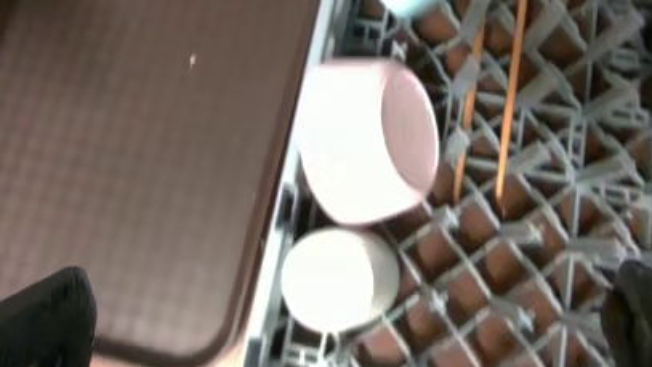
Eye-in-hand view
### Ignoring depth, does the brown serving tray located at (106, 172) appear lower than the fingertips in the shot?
No

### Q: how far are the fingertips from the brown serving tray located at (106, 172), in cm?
About 40.5 centimetres

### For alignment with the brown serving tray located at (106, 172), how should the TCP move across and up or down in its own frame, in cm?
20.4 centimetres left, 15.6 centimetres down

